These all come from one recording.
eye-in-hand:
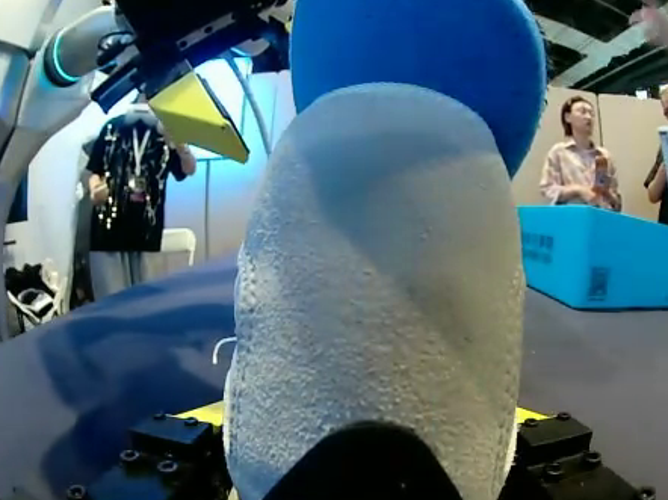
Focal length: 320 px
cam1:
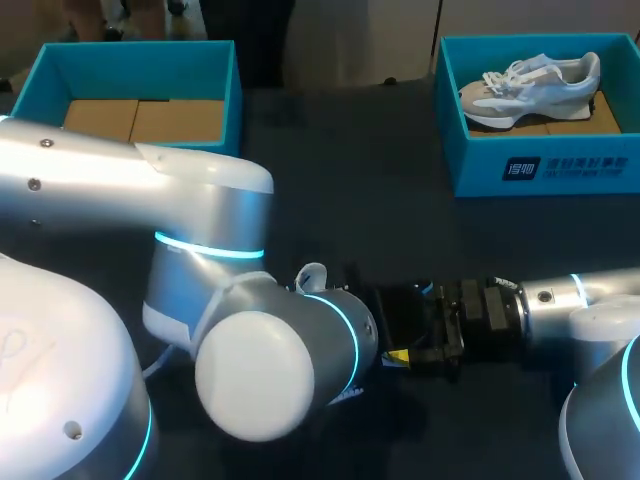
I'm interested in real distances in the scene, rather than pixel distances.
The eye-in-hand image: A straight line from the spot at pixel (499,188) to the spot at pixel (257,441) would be 0.07 m long.
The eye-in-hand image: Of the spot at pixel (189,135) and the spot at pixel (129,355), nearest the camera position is the spot at pixel (189,135).
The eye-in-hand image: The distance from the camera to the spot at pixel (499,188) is 0.06 m.
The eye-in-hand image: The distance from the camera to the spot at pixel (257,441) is 0.05 m.
